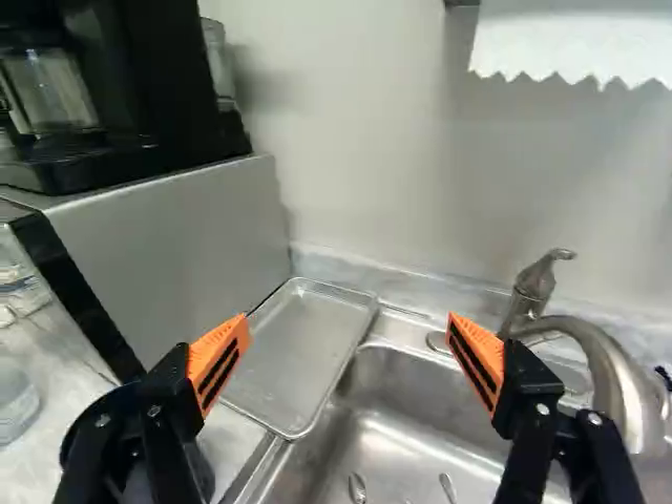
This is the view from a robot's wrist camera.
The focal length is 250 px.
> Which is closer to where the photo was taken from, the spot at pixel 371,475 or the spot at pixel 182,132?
spot at pixel 182,132
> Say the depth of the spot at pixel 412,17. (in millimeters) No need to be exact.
361
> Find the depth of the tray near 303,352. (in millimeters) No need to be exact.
476
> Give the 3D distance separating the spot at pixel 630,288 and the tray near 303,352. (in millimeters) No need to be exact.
583
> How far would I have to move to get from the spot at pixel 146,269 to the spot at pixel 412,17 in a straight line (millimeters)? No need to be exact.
512
